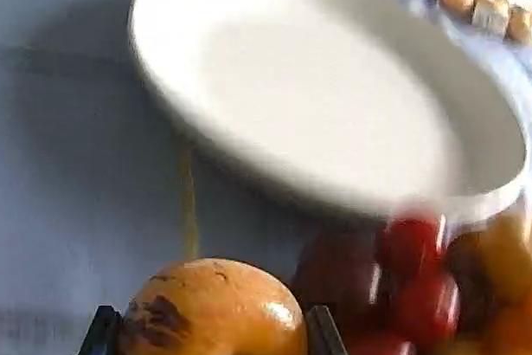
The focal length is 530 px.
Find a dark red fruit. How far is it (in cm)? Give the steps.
Location: (411, 242)
Endpoints: (407, 280), (412, 214)
Size in pixels = √((412 - 407)² + (280 - 214)²) = 66 px
Actual size ≈ 2.6 cm
Depth = focal length · actual size / size in pixels = 530 · 2.6 / 66 = 20.9 cm
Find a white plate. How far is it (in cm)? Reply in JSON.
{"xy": [330, 93], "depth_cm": 32.8}
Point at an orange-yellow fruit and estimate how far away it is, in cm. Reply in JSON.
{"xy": [214, 339], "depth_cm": 10.0}
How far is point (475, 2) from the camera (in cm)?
50.3
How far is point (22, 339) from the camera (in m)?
0.183
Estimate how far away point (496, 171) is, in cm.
28.0
